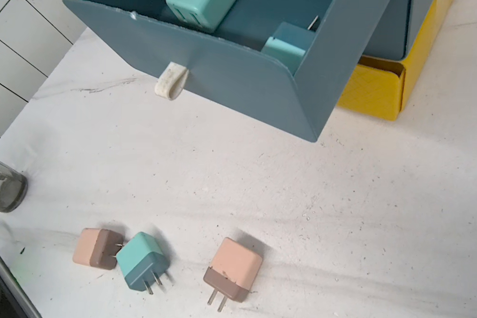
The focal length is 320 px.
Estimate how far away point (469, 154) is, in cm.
29.8
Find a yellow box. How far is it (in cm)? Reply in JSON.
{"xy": [383, 80], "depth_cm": 28.8}
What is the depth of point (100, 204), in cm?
43.0
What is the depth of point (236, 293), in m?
0.296
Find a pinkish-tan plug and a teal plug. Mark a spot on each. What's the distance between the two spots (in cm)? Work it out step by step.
Pinkish-tan plug: at (98, 243), depth ≈ 37.2 cm
Teal plug: at (142, 261), depth ≈ 34.2 cm
Gap in the image plane ≈ 6.4 cm
Depth gap = 37.2 - 34.2 = 3.0 cm
Distance = sqrt(gap in the image plane^2 + depth gap^2) = sqrt(6.4^2 + 3.0^2) = 7.1 cm
